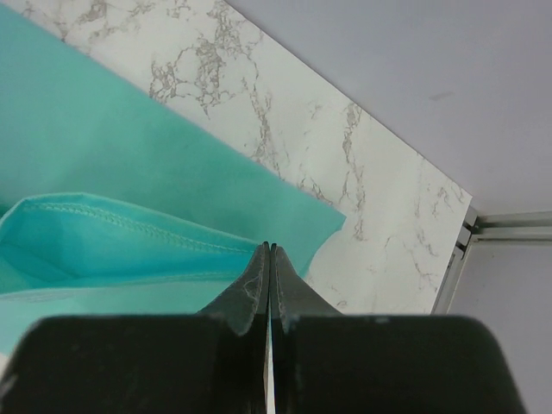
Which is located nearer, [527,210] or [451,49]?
[451,49]

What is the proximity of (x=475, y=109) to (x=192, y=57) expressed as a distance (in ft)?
0.863

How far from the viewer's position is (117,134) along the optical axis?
281 millimetres

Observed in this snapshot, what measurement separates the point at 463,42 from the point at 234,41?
20.0 cm

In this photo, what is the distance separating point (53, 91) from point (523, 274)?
1.681 ft

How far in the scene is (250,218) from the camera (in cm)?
31.6

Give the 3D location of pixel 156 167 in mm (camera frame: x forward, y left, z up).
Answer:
(290, 102, 35)

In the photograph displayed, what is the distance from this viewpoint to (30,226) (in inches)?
8.35

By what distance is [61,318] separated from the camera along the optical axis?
34 millimetres

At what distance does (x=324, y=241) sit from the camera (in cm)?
34.5

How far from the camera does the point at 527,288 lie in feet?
1.239

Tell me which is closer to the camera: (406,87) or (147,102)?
(147,102)

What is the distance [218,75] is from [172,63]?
4.2 cm

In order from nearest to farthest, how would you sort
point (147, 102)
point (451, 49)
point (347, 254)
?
point (451, 49)
point (147, 102)
point (347, 254)

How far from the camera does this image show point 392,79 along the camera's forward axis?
319mm

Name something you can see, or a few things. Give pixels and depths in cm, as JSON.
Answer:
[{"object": "teal cloth", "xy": [104, 155], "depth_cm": 27.6}, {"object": "metal rail", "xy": [509, 226], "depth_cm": 42.3}]

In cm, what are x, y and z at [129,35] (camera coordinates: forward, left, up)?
(29.2, 12.6, 15.0)

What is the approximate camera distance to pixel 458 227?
41.5 cm
